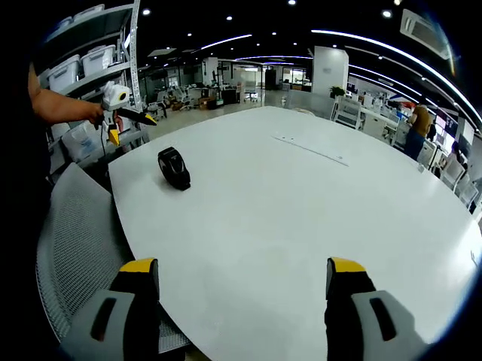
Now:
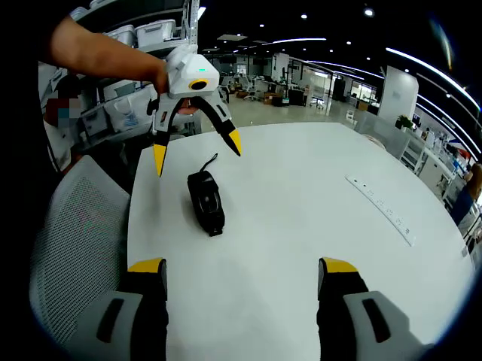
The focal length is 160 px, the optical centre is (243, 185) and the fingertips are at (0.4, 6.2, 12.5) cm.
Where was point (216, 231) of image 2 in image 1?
[186, 186]
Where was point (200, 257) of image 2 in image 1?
[177, 209]
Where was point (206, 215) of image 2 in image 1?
[177, 175]
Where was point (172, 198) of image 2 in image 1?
[147, 180]
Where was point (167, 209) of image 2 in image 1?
[145, 188]
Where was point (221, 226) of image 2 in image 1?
[188, 181]
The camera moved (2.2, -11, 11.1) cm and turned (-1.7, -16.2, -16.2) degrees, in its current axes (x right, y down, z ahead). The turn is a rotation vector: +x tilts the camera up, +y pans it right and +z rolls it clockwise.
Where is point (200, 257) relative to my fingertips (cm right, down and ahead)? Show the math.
Match in image 1: (177, 209)
Lens distortion: too large to triangulate
Estimated depth ≈ 23.3 cm
Right of the camera ≈ -7.0 cm
Down from the camera ≈ 11.6 cm
Offset = (right, down, depth) - fingertips = (-7.0, 11.6, 23.3) - (0.4, 6.2, 12.5) = (-7.4, 5.4, 10.8) cm
Would the fingertips close on that exact spot? no
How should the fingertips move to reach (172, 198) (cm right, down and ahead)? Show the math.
Match in image 1: (147, 180)
Lens distortion: too large to triangulate
Estimated depth ≈ 33.0 cm
Right of the camera ≈ -15.8 cm
Down from the camera ≈ 2.9 cm
Offset = (right, down, depth) - fingertips = (-15.8, 2.9, 33.0) - (0.4, 6.2, 12.5) = (-16.2, -3.3, 20.5) cm
Would the fingertips close on that exact spot? no
